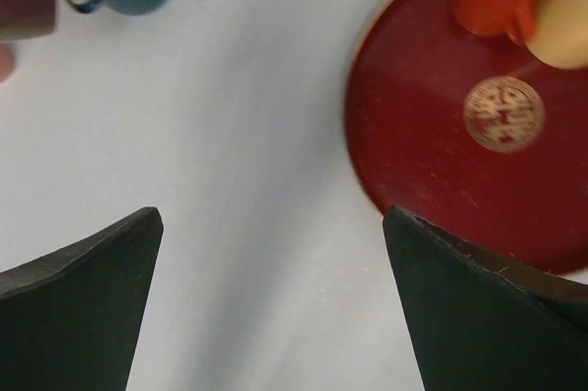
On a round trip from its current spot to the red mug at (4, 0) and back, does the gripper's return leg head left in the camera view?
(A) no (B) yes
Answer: A
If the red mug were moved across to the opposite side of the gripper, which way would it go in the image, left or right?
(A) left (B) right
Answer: B
